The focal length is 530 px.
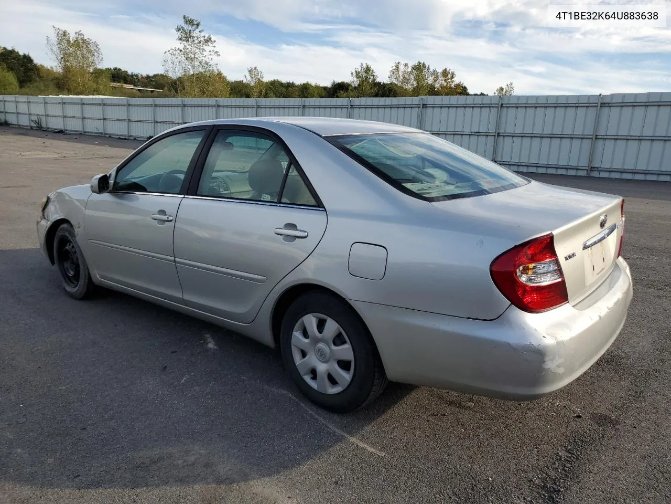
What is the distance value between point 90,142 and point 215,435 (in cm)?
2981

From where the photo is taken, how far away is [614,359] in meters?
3.61

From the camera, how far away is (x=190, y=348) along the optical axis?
3812mm

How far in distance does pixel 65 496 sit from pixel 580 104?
1802 centimetres

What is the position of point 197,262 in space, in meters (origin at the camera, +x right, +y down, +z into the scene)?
(-0.89, 0.07, 3.44)

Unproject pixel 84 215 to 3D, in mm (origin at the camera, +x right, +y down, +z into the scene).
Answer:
(-2057, -299, 4383)

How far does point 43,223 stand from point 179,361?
2.34 meters

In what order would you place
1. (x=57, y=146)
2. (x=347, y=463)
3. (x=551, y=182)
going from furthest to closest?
(x=57, y=146), (x=551, y=182), (x=347, y=463)

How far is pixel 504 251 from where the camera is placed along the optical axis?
2.29 m

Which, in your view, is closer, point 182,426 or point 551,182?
point 182,426

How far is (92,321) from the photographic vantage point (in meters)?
4.29

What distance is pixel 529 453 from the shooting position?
8.59 feet

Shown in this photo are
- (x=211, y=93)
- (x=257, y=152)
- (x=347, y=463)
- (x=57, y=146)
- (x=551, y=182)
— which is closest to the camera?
(x=347, y=463)

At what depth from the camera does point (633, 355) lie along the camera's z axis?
144 inches

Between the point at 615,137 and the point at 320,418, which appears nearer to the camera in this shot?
the point at 320,418

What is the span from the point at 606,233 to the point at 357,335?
4.77 feet

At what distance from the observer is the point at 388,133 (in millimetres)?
3516

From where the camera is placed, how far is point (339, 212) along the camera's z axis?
279cm

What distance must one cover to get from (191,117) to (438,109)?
14.4 metres

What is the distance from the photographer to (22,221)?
799cm

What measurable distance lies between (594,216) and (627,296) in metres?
0.61

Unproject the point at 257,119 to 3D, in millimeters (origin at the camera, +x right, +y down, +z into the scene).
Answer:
(-521, -882, 3574)
